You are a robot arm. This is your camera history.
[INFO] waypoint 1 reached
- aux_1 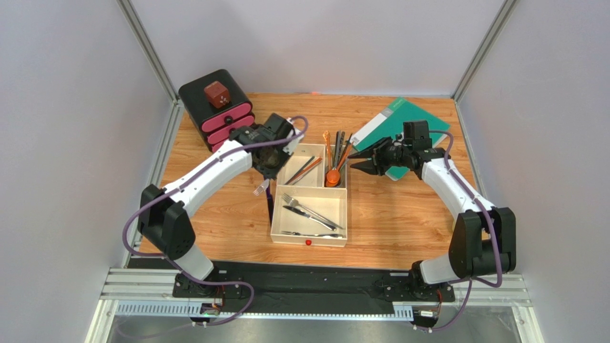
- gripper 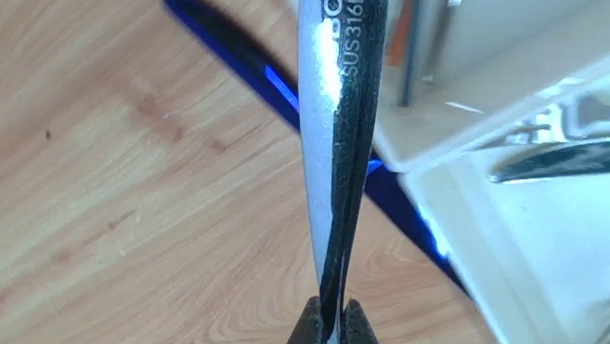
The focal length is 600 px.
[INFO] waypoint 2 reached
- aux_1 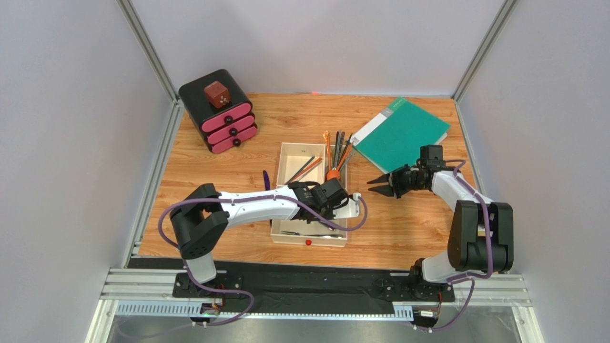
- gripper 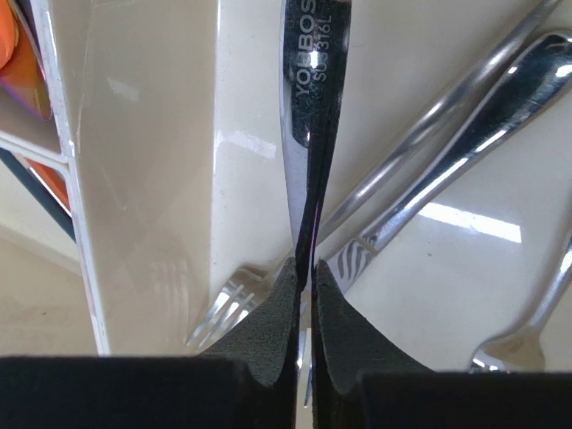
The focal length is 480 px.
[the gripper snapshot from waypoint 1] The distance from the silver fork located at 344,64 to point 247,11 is 16.8 centimeters.
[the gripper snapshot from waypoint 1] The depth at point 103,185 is 30.7 centimeters.
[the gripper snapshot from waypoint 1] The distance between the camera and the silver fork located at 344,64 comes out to 10.4 centimeters.
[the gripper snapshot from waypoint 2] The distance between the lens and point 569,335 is 16.7 centimeters.
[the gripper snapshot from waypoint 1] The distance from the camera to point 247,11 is 26.2 centimeters.
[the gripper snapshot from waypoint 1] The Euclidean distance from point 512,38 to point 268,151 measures 11.7 centimeters.
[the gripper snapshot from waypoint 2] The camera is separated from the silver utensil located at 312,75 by 10.3 centimeters.
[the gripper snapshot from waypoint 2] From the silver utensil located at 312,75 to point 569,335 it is 13.7 centimeters.
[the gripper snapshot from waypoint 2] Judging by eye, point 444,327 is 19.5 centimeters from the camera.
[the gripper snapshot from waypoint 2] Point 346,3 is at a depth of 9.8 centimeters.
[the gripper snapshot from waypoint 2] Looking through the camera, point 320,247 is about 19.6 centimeters away.
